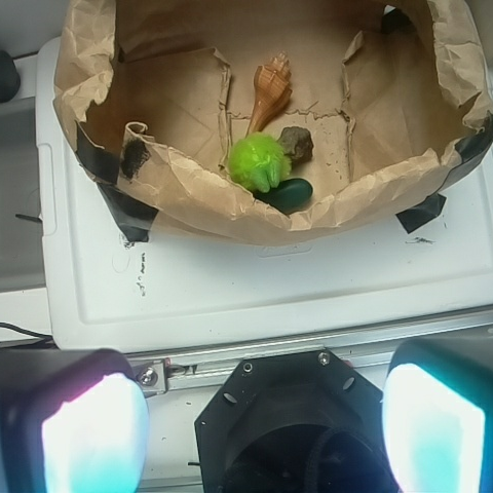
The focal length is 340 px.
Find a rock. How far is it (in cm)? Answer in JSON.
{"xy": [297, 143], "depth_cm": 27.0}
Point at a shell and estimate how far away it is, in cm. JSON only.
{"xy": [271, 88], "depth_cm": 27.3}
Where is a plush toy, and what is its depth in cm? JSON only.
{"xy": [259, 160], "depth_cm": 23.3}
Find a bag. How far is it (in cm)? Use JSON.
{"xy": [185, 195], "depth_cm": 16.2}
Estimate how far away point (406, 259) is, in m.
0.288
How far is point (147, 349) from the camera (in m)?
0.287
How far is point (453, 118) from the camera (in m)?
0.204
